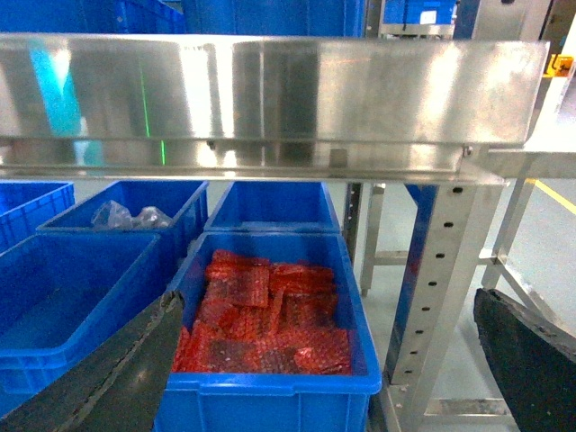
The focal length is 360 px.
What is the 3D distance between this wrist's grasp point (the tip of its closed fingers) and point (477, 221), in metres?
0.422

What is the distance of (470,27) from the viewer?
13.11 inches

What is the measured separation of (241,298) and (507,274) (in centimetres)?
93.9

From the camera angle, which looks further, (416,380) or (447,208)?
(416,380)

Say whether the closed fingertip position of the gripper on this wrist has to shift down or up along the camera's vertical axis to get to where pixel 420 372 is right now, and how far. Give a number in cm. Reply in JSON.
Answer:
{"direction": "down", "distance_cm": 23.0}

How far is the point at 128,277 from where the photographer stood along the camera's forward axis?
708 mm

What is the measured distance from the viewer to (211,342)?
61.2 cm

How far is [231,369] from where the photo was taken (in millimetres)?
570

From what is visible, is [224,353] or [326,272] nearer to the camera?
[224,353]

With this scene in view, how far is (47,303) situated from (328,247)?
0.700 meters

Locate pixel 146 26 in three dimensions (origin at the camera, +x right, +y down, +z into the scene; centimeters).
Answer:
(-33.0, -44.3, 80.5)

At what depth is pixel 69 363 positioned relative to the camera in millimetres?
522

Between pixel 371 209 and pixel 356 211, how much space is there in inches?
1.83

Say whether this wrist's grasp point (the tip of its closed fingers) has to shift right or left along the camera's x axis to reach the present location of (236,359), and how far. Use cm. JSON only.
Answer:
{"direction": "left", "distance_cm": 10.3}

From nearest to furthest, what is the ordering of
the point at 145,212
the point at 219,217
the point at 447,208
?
the point at 447,208
the point at 219,217
the point at 145,212

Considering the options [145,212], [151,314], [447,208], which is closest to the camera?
[151,314]

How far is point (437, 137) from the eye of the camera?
0.851 feet

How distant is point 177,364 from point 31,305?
532 millimetres

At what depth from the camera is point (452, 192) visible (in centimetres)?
42.3

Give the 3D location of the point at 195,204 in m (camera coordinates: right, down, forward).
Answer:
(-0.313, -0.062, 1.155)

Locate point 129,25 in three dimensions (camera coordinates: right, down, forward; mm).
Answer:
(-336, -406, 733)

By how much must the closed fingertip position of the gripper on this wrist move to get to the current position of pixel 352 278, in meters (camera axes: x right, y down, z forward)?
(0.104, 0.082, 0.597)

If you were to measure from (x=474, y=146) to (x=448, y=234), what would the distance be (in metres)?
0.210

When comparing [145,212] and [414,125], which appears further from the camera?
[145,212]

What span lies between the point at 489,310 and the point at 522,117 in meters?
0.217

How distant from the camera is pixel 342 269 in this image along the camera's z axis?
29.70 inches

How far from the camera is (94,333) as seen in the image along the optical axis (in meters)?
0.582
